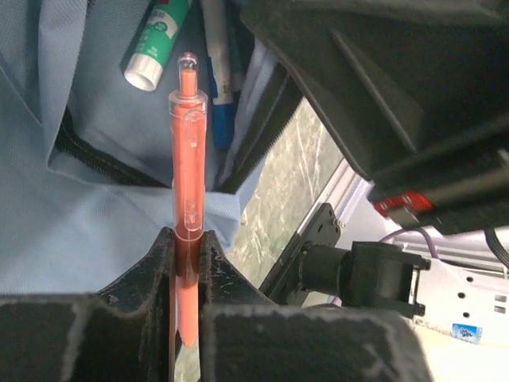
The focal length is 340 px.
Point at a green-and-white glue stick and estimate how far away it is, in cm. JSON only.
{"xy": [155, 44], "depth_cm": 18.7}
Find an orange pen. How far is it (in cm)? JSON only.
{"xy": [188, 152], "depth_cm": 10.4}
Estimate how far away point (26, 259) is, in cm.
16.8
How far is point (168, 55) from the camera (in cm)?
19.5
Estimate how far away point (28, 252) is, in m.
0.168
